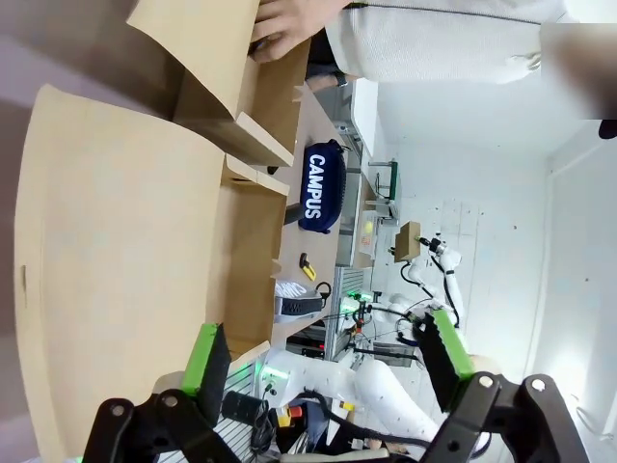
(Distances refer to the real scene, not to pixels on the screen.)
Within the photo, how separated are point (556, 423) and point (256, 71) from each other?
591mm

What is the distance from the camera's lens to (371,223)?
226.9 cm

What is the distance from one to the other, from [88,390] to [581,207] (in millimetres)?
3252

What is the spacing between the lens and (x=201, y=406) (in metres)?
0.097

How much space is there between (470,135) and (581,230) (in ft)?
4.568

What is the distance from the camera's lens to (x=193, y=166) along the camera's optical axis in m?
0.287

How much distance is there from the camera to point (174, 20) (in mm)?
193

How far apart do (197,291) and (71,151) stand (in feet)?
0.577

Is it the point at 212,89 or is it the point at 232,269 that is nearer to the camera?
the point at 212,89

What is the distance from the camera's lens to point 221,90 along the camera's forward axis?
0.291 meters

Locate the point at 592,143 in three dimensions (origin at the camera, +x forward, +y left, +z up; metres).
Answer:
(2.138, -2.348, 0.775)

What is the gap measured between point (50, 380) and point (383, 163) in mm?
2060

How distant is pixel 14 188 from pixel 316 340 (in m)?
2.101

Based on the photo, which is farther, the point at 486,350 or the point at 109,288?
the point at 486,350

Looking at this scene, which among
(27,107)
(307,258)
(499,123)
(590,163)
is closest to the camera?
(27,107)

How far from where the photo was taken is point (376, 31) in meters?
0.637

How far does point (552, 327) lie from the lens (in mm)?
2513

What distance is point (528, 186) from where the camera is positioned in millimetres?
3035

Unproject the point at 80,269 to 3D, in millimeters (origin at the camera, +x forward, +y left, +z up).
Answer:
(186, 143, -20)

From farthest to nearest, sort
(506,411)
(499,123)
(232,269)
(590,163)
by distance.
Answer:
(499,123)
(590,163)
(232,269)
(506,411)

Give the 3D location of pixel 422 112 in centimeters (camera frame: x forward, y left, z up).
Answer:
(289.2, -102.0, 111.5)

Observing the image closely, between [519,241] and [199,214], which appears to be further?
[519,241]

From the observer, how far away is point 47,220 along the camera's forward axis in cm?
16.2
